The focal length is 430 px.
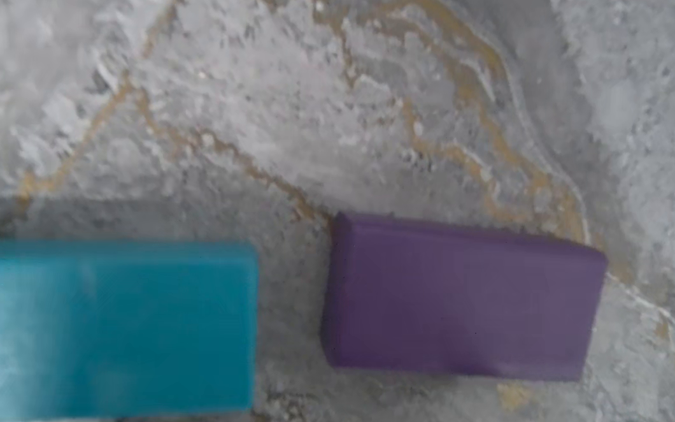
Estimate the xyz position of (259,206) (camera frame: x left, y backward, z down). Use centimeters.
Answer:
(1.8, -9.6, -0.1)

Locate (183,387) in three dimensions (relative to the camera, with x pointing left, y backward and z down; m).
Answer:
(0.030, -0.081, 0.032)

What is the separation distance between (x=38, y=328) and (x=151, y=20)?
59mm

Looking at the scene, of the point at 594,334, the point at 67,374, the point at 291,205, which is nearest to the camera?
the point at 67,374

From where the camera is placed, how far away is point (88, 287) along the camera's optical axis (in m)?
0.07

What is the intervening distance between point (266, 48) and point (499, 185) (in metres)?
0.06

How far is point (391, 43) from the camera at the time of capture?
98 mm

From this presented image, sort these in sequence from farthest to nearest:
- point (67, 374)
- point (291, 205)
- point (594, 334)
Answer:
point (594, 334)
point (291, 205)
point (67, 374)

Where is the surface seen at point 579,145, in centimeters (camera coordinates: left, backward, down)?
(-6.2, -11.3, -1.6)

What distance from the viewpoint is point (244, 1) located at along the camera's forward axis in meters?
0.09

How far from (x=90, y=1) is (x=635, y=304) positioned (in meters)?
0.15

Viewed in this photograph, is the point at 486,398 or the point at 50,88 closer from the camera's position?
the point at 50,88

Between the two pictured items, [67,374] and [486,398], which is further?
[486,398]

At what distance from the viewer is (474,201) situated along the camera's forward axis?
10.8cm

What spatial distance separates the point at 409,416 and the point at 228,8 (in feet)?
0.33

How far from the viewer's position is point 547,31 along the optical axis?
106mm

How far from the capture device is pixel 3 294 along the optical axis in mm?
72

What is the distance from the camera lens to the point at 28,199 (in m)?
0.09

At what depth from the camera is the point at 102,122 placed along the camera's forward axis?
0.285 feet

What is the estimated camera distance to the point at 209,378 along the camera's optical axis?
82 millimetres

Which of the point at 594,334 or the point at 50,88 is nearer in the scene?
the point at 50,88

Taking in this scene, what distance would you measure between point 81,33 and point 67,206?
0.03 meters

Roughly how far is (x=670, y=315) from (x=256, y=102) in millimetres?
130
